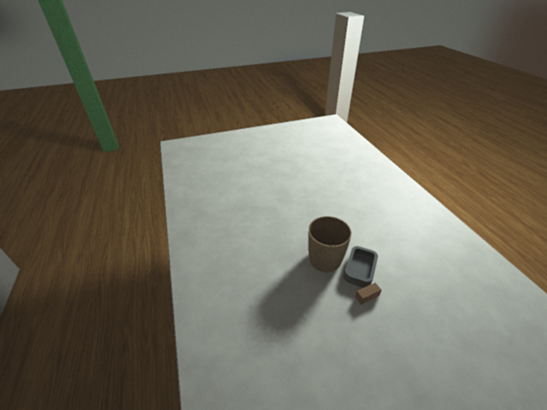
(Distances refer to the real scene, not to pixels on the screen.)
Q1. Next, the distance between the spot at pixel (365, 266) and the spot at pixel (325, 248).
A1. 0.138m.

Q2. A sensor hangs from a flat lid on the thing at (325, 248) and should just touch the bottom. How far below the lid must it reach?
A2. 0.100m.

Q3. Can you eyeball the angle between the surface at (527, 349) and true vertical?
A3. 90 degrees.

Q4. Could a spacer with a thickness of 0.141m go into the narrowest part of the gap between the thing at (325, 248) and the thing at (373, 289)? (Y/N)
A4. N.

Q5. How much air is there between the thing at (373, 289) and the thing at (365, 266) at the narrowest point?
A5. 0.007m.

